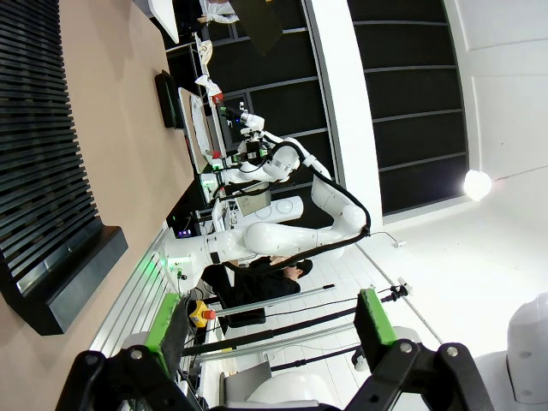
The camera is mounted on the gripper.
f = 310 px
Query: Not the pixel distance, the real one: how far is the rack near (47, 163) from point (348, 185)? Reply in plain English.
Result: The distance from the rack near (47, 163) to point (348, 185) is 5.16 m.
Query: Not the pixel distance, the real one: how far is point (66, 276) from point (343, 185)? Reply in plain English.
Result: The distance from point (66, 276) to point (343, 185) is 5.20 m.
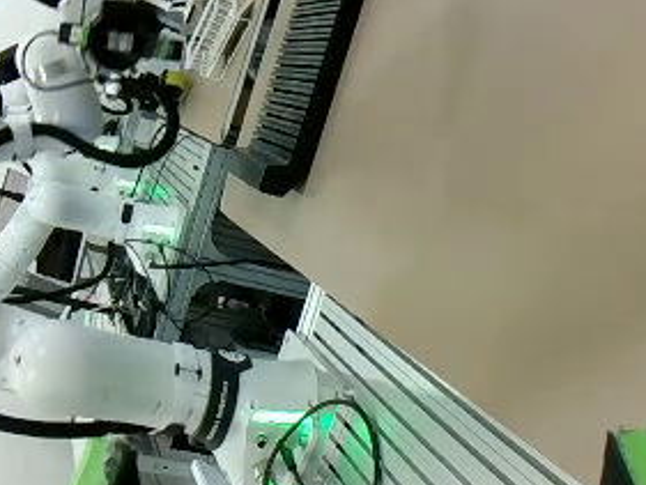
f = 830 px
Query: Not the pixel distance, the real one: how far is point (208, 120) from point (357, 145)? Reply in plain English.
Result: The distance from point (208, 120) to point (357, 145) is 1.42 m.
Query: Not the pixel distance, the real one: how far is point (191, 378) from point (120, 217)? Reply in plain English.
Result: The distance from point (191, 378) to point (120, 217) is 1.23 m.
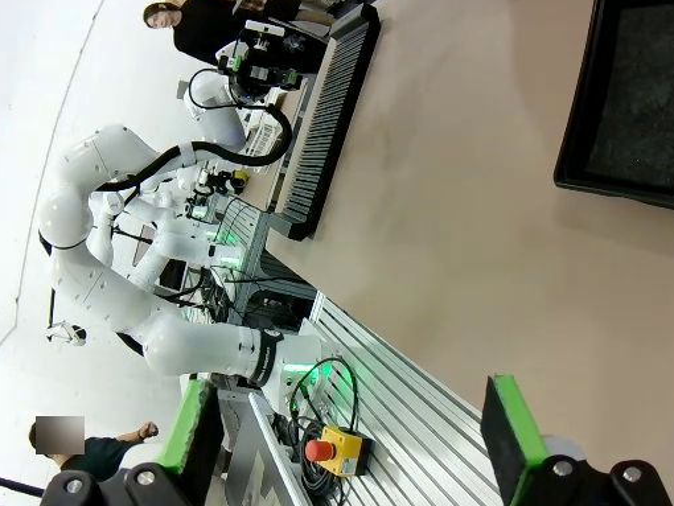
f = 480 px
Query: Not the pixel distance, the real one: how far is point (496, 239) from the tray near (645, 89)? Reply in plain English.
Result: The distance from point (496, 239) to the tray near (645, 89) is 0.20 m.
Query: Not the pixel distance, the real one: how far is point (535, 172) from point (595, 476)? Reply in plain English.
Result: The distance from point (535, 172) to point (595, 476) is 0.37 m.
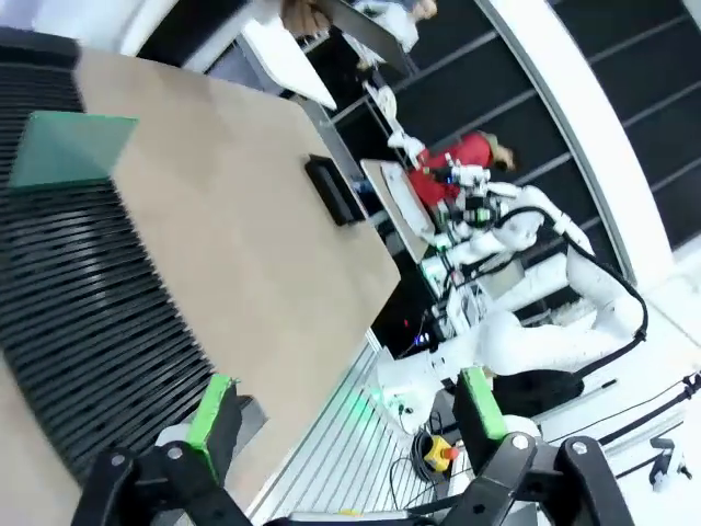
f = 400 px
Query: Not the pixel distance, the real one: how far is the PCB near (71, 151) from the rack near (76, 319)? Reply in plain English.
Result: The distance from the PCB near (71, 151) to the rack near (76, 319) is 0.15 m.
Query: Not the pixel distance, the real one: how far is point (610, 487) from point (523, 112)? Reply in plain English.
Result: The distance from point (610, 487) to point (523, 112) is 5.20 m.
